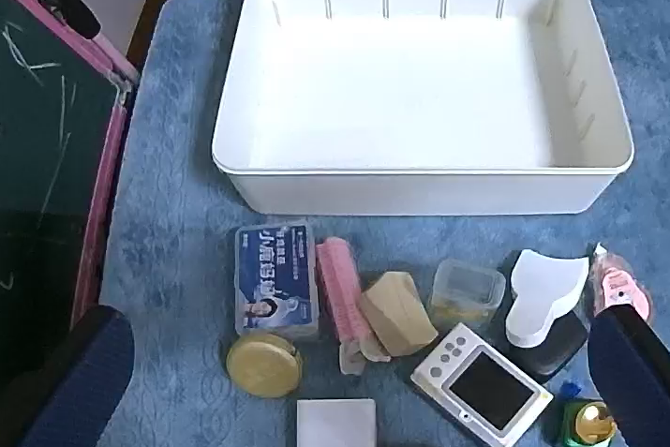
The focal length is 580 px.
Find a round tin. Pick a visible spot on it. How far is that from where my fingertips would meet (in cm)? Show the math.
Where the fingertips would meet: pixel (353, 300), depth ≈ 13.1 cm
Round tin: pixel (262, 365), depth ≈ 36.3 cm
Ahead = object depth - fingertip depth = 36.3 - 13.1 = 23.2 cm
Right of the fingertips ≈ -6.1 cm
Down from the fingertips ≈ 10.9 cm
Distance = √(ahead² + right² + down²) = √(23.2² + (-6.1)² + 10.9²) = 26.3 cm
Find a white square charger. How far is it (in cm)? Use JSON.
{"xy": [335, 438], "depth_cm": 33.6}
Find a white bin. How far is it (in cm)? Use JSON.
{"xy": [420, 171], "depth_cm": 38.1}
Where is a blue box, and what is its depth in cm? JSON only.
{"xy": [272, 290], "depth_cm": 39.0}
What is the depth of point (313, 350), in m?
0.394
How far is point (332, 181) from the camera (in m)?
0.393
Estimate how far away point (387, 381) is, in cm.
37.9
